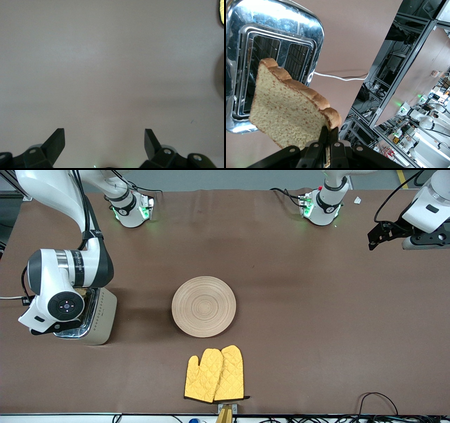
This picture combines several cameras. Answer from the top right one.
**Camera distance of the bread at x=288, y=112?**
17.3 centimetres

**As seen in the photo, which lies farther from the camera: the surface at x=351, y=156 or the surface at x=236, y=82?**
the surface at x=236, y=82

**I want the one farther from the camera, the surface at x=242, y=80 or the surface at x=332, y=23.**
the surface at x=332, y=23

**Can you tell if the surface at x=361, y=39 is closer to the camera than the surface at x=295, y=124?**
no

